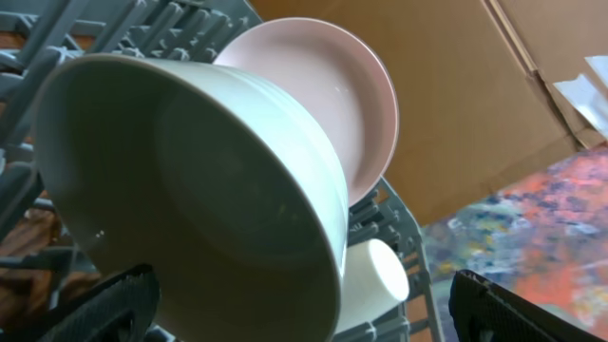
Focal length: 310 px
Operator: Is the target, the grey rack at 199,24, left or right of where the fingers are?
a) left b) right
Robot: a
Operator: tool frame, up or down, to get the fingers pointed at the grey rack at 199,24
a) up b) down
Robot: a
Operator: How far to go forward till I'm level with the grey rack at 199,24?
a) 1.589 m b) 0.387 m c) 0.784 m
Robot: b
